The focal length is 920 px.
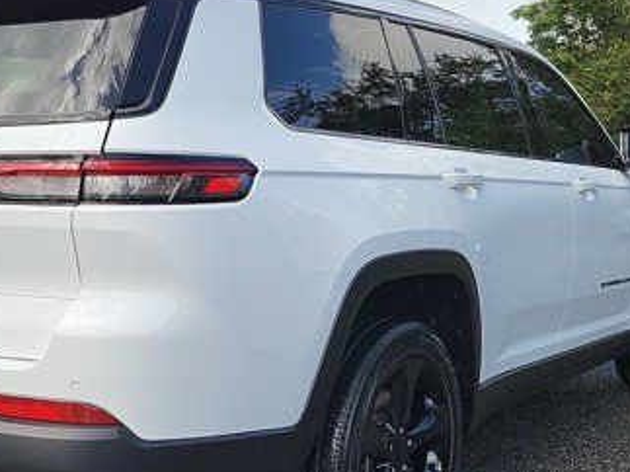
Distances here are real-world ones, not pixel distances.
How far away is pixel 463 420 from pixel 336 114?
1.14 meters

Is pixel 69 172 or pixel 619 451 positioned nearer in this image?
pixel 69 172

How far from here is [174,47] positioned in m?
2.18

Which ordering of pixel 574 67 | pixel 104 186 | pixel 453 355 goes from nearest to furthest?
pixel 104 186 < pixel 453 355 < pixel 574 67

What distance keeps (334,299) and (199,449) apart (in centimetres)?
53

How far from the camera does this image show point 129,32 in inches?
85.9

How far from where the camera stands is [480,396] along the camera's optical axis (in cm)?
317

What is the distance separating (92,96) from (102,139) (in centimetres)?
15

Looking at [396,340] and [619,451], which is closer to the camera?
[396,340]

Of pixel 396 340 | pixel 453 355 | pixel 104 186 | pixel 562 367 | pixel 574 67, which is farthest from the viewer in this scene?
pixel 574 67

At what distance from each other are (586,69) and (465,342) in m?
39.6

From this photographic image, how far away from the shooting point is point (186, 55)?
86.3 inches

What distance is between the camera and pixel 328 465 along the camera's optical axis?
242 cm

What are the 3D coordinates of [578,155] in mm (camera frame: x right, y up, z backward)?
(1135, 349, -4135)

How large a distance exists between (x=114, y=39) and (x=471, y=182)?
53.3 inches

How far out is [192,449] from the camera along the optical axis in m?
2.09

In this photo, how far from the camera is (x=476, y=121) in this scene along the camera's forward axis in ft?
11.1

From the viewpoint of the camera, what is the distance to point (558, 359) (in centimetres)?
376

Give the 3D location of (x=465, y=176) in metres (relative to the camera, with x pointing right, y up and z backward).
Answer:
(0.48, 0.19, -3.04)

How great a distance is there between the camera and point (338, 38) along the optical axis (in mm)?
2754

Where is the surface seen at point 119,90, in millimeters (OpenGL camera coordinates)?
(-445, 331, -2085)

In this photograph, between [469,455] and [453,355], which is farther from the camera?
[469,455]

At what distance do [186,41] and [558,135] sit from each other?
2257 mm
